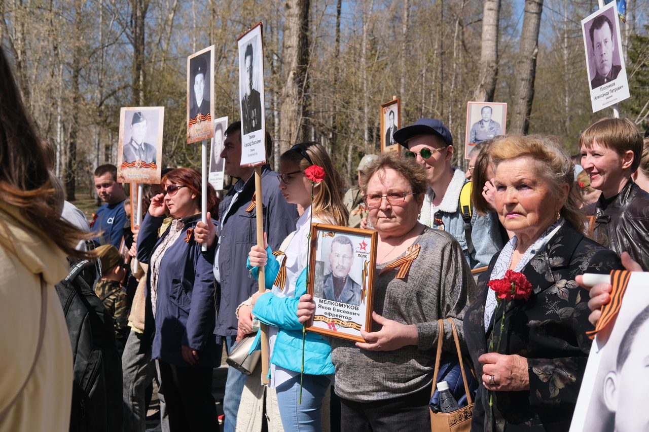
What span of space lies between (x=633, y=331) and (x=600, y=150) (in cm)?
261

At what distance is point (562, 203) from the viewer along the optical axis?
2521mm

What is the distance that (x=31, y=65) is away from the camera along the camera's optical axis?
22125 millimetres

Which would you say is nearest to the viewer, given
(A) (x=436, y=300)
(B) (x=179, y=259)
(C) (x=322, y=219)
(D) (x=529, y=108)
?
(A) (x=436, y=300)

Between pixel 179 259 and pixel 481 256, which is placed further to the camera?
pixel 179 259

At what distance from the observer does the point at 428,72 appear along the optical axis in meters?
22.1

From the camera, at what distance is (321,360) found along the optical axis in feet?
10.8

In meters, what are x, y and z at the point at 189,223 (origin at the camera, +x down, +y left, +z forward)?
(0.05, 1.03, 4.92)

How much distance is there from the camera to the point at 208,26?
71.0 ft

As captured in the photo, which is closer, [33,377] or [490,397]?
[33,377]

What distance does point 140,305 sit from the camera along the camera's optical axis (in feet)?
16.9

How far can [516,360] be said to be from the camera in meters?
2.27

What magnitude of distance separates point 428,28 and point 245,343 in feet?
65.4

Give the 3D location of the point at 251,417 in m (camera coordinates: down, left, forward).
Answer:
(1.23, 0.45, 3.92)

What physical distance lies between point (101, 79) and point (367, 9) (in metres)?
10.7

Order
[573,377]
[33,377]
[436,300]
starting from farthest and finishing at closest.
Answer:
[436,300], [573,377], [33,377]

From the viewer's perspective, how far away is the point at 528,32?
11.1 meters

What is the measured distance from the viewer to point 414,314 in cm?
291

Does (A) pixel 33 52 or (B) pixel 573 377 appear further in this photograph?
(A) pixel 33 52

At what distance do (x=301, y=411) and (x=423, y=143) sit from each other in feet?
6.55

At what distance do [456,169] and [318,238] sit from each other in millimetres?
1682

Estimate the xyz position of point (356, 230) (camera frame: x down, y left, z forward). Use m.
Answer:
(0.06, -0.14, 2.88)

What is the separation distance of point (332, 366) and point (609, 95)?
3.31 metres
